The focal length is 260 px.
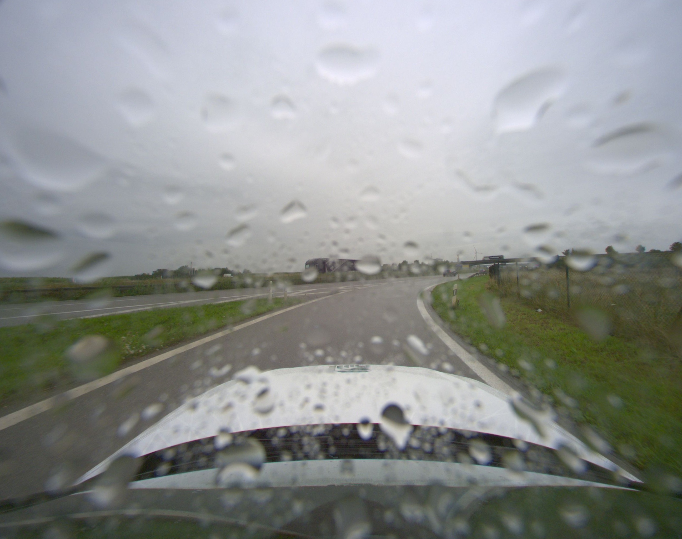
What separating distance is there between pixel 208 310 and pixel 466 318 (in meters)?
8.94

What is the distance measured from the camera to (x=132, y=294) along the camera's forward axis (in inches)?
701

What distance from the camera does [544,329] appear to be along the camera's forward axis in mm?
6362

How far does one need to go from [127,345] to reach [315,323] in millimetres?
4087

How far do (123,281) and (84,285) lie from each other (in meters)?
2.26

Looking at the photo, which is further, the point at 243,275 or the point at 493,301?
the point at 243,275

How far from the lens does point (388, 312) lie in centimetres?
910

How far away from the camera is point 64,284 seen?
16.5m

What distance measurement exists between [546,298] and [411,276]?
48.0 metres

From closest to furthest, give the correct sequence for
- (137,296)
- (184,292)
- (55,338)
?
(55,338) → (137,296) → (184,292)

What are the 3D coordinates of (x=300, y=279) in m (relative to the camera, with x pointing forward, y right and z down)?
(30.58, -5.45, 1.39)

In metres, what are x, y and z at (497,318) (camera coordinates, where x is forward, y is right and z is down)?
(7.62, 4.53, 1.50)

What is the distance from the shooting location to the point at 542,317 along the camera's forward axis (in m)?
7.65

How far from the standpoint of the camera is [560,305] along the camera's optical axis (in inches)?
301

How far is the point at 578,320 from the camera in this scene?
21.8 feet

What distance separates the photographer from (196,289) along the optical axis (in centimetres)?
2124

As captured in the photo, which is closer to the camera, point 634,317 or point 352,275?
point 634,317

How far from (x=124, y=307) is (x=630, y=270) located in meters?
49.5

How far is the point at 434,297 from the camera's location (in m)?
12.6

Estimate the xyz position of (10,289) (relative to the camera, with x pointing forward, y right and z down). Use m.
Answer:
(14.46, -18.99, 1.20)

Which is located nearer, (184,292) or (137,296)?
(137,296)

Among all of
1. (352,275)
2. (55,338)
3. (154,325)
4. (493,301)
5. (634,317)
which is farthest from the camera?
(352,275)

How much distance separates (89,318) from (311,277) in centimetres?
2499
